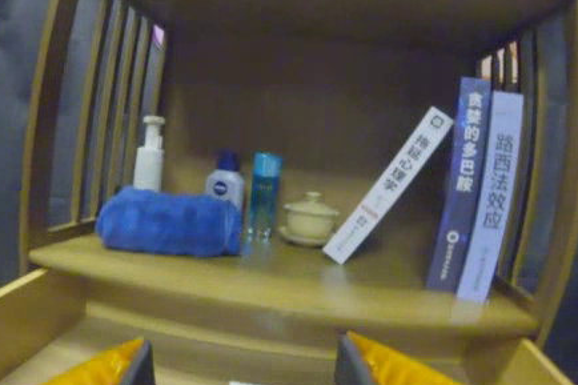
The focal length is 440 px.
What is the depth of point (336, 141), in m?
0.716
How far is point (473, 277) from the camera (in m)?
0.412
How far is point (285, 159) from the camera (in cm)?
73.2
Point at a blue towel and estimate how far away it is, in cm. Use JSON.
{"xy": [160, 223], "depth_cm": 49.3}
